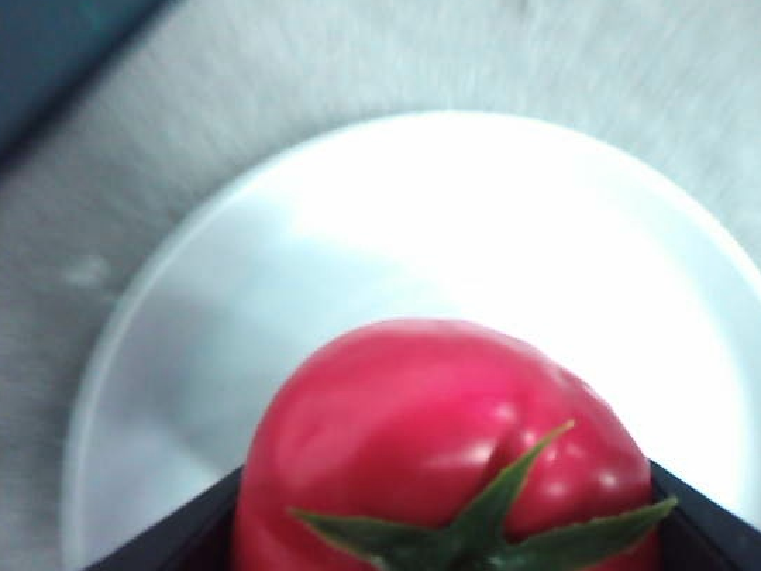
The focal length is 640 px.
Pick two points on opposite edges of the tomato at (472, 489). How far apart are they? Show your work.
True size ≈ 6.2 cm
Opposite edges: (241, 489), (650, 489)
Size in pixels = 650 − 241 = 409 px
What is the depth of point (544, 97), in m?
0.196
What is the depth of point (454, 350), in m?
0.097
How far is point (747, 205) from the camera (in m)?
0.200
